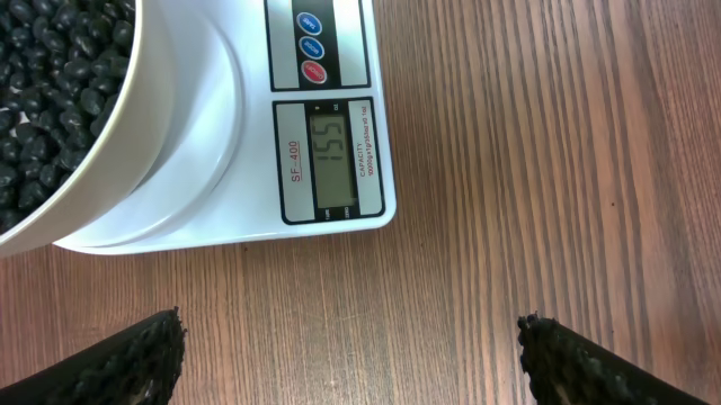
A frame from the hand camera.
- Give me the side offset to the kitchen scale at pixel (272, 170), measured from the fingertips.
(A) right: 0.047 m
(B) left: 0.047 m
- (B) left: 0.047 m
- Give me the side offset to the white bowl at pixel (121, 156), measured from the fingertips.
(A) left: 0.083 m
(B) right: 0.083 m
- (A) left: 0.083 m
- wrist view, how much up or down to line the jaws with the kitchen scale?
- Up: 0.002 m.
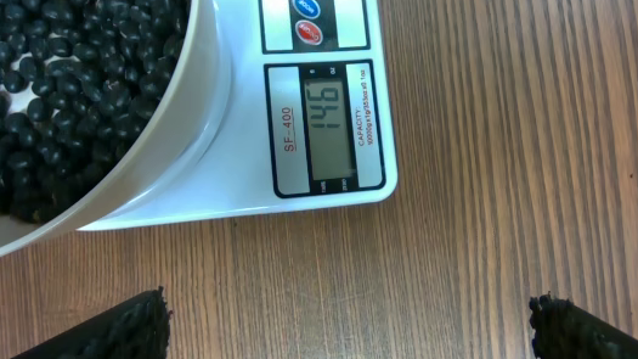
- Give me the side offset to the kitchen scale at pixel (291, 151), measured from the fingertips.
(A) left: 0.034 m
(B) right: 0.034 m
- (A) left: 0.034 m
- Give me the side offset to the white bowl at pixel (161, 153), measured from the fingertips.
(A) right: 0.066 m
(B) left: 0.066 m
- (B) left: 0.066 m
- wrist view, how much up or down to line the jaws with the white bowl?
(A) up: 0.021 m
(B) down: 0.021 m
- (A) up: 0.021 m
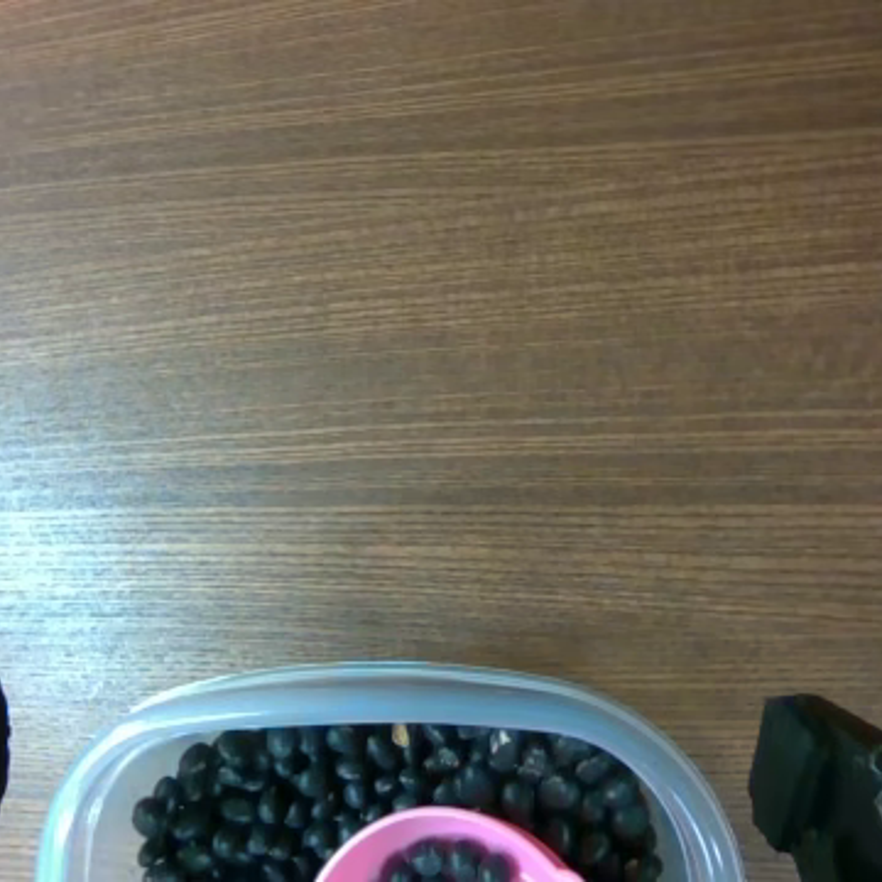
- Give me the side offset to the pink scoop, measured from the fingertips.
- Right: 0.013 m.
- wrist view, how much up or down to line the jaws with the pink scoop?
(A) down: 0.097 m
(B) up: 0.097 m
- (A) down: 0.097 m
